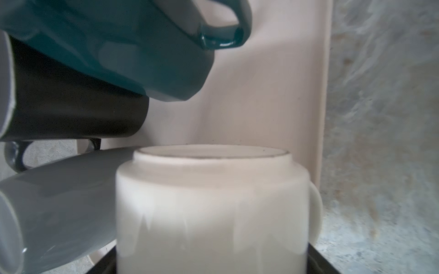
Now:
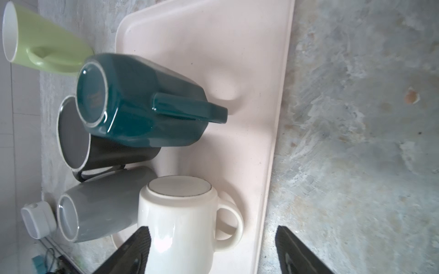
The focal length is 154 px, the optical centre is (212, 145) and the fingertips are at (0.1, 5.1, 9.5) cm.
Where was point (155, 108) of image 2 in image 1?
out of view
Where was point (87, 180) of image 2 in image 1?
[32, 168]
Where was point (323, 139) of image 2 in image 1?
[395, 41]
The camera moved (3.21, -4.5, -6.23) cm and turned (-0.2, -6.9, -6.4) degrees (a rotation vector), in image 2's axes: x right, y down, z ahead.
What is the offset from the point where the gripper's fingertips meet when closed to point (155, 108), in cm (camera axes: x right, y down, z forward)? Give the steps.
In image 1: out of view, so can't triangulate
Depth ~ 12.4 cm
Right of the camera ~ -4.6 cm
Down from the camera ~ -2.8 cm
Offset = (right, down, depth) - fingertips = (-4.6, -2.8, 12.4) - (0.1, 5.1, 9.5) = (-4.7, -7.9, 2.9) cm
Would the fingertips close on that exact spot? no
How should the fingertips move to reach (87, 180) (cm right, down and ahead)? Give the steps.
In image 1: (32, 168)
Lens distortion: small
Corrected for the turn = (32, 168) rotated by (0.2, 6.9, 6.4) degrees = (69, 148)
Shift in y = 148 - 180 = -32 px
Pixels from centre = 148 - 145 = 3 px
Depth = (focal length * move down - pixels from centre * move ahead) / shift = (154 * (-4.5) - 3 * (-6.23)) / (-32) = (-693 - (-18.69)) / (-32) = -674.31 / (-32) = 21.1 cm
Right of the camera ~ -17.1 cm
Down from the camera ~ 4.5 cm
Offset = (right, down, depth) - fingertips = (-17.1, 4.5, 21.1) - (0.1, 5.1, 9.5) = (-17.2, -0.6, 11.6) cm
Would the fingertips close on that exact spot? no
